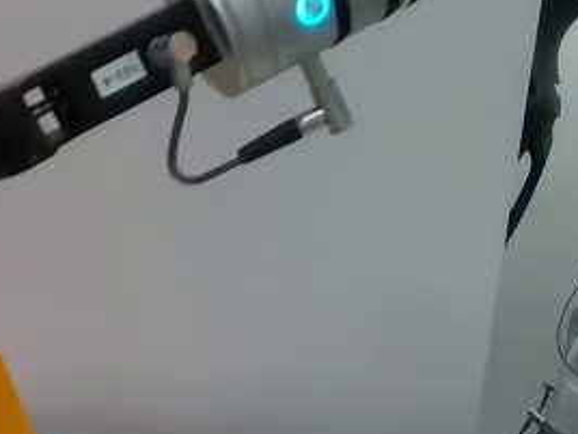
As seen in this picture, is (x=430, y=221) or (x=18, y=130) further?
(x=430, y=221)

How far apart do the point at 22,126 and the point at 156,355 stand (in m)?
0.359

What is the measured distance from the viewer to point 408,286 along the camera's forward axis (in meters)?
0.820

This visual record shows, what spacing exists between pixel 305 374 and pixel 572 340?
1.175 meters

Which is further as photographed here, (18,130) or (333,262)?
(333,262)

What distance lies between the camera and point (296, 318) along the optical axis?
2.713 feet

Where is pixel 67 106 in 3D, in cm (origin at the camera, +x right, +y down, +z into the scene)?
(-8.4, -4.2, 50.4)

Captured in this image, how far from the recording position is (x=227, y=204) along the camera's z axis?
82.2 centimetres

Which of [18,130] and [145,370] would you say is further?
[145,370]

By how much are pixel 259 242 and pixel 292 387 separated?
94 millimetres

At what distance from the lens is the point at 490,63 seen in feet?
2.631

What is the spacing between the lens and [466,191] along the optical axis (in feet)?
2.661

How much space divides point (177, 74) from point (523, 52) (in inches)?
13.52

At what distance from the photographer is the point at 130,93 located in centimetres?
51.2

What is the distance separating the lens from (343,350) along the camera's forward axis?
32.58 inches

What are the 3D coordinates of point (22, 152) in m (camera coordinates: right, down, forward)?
(-0.100, -0.024, 0.502)

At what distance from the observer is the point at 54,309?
837 mm

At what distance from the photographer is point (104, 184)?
82.5cm

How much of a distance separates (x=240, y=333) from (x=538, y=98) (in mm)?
1263

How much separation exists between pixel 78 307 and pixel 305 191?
16.0 cm

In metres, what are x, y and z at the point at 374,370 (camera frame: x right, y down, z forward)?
(0.054, 0.097, 0.828)
